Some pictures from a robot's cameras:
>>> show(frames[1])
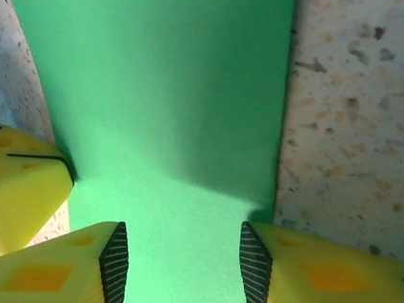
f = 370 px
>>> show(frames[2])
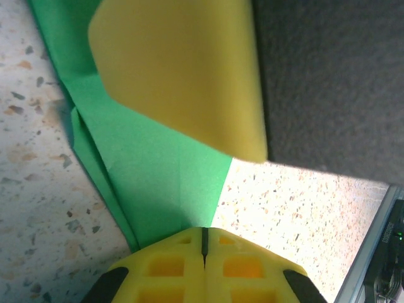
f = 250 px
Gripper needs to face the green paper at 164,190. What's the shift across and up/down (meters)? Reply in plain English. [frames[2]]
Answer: 0.014 meters to the left and 0.023 meters up.
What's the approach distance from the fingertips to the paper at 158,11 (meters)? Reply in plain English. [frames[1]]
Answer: About 0.015 meters, forward only.
